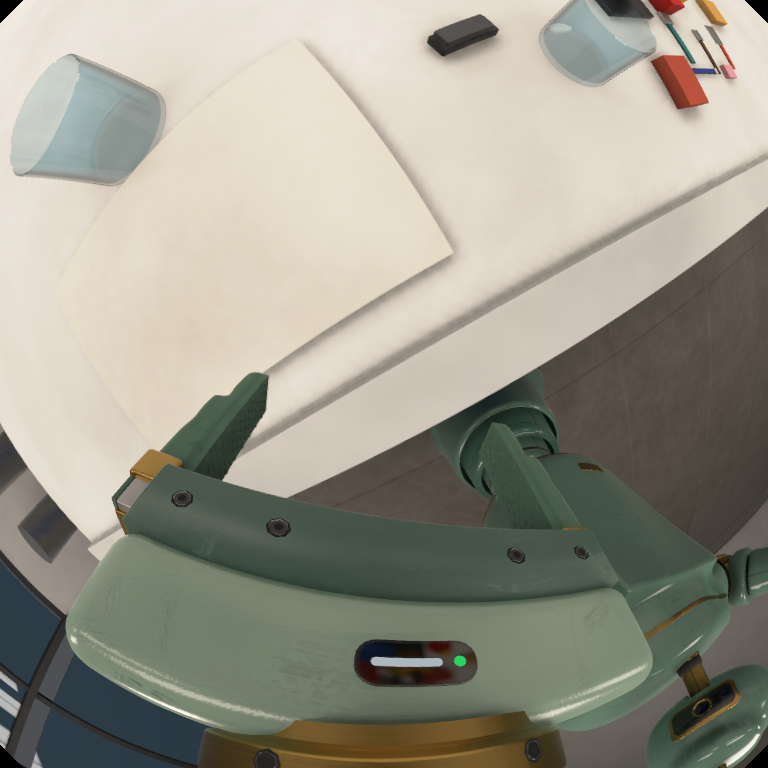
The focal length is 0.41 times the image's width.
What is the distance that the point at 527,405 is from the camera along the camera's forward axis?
2.424 ft

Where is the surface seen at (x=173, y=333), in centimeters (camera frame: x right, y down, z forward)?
(-23.2, -5.6, 29.5)

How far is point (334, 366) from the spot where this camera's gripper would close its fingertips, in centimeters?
18.5

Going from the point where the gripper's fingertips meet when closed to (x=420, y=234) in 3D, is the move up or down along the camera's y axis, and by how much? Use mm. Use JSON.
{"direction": "up", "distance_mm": 151}

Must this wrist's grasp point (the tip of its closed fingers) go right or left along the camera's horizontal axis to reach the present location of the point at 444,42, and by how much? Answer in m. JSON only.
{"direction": "right", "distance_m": 0.060}

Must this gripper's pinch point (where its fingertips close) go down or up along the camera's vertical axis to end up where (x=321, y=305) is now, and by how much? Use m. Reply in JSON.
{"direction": "up", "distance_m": 0.090}

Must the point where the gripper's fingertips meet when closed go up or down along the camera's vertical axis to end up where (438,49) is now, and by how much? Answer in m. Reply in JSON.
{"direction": "up", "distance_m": 0.348}

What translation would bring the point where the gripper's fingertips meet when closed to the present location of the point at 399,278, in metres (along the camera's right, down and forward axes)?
(0.016, -0.113, 0.128)

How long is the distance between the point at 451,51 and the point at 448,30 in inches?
1.01

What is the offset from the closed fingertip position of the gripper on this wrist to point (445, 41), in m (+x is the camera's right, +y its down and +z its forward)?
(0.061, -0.343, 0.019)

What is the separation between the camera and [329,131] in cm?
22.2

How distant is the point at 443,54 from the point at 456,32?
0.099 ft

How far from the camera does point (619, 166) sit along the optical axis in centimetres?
23.1

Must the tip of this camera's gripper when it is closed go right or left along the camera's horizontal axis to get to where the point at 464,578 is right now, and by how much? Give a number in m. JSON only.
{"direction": "right", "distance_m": 0.017}

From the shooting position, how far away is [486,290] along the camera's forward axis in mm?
296

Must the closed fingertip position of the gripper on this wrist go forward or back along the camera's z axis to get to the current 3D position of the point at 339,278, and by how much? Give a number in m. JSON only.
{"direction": "forward", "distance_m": 0.127}

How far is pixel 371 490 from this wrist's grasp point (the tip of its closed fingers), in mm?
1462

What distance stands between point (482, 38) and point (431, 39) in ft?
0.193

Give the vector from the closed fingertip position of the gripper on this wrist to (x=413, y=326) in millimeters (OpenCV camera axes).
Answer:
(31, -73, 159)

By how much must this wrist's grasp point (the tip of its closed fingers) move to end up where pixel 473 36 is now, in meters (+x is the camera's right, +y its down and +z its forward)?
(0.091, -0.363, 0.017)
